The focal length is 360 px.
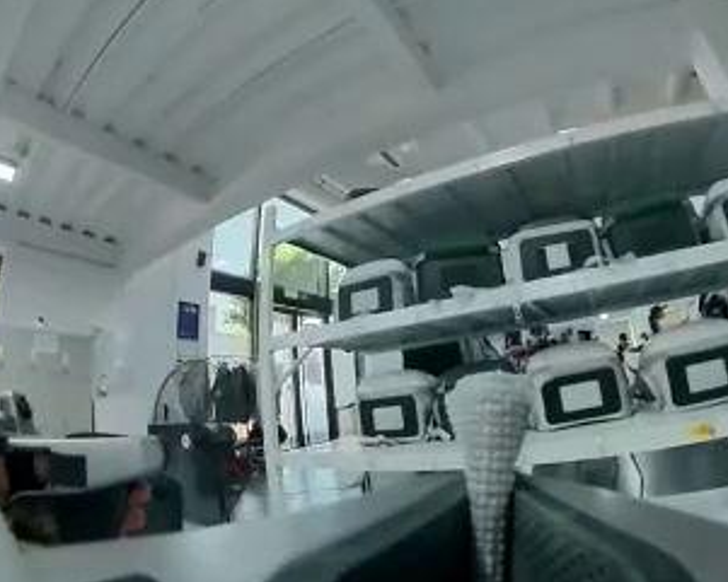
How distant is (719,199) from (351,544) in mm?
1221

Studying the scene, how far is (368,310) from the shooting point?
52.06 inches

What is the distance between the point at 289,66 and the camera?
190.5cm

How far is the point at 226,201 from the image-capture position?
279.8cm

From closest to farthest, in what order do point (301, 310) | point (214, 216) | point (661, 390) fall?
point (661, 390)
point (214, 216)
point (301, 310)

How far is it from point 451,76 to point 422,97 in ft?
0.67

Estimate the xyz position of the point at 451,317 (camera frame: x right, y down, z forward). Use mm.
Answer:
(242, 76, 1009)

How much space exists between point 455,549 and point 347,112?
2.44 metres

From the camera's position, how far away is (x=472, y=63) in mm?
1757

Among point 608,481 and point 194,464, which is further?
point 608,481

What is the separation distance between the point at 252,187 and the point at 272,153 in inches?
10.76

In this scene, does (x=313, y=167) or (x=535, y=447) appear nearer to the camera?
(x=535, y=447)

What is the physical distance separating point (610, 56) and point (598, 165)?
94.2 centimetres

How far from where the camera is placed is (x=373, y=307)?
1.31m

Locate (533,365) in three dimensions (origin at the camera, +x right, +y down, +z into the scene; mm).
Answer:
(503, 234, 1008)

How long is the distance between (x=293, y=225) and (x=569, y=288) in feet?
3.52

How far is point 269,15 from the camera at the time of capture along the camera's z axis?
1.59 metres

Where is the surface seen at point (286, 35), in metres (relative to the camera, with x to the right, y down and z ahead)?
(-0.463, -1.275, 1.707)

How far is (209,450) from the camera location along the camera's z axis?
1801mm

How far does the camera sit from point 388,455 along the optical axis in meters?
1.05

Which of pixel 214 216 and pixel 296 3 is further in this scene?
pixel 214 216

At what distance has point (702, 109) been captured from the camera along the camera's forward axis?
2.127 ft

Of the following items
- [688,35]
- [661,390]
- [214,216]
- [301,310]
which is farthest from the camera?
[301,310]
